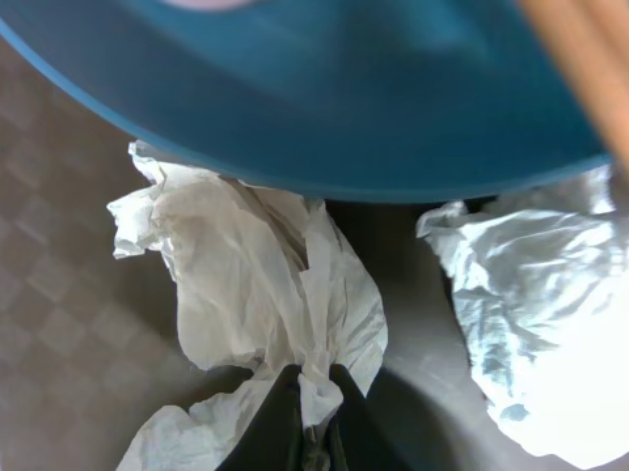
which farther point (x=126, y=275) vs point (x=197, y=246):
point (x=126, y=275)
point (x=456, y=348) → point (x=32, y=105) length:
148 mm
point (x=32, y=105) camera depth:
128 mm
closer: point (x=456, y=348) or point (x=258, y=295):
point (x=258, y=295)
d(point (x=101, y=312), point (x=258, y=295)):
58 mm
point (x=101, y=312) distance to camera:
130 mm
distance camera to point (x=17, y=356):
132 mm
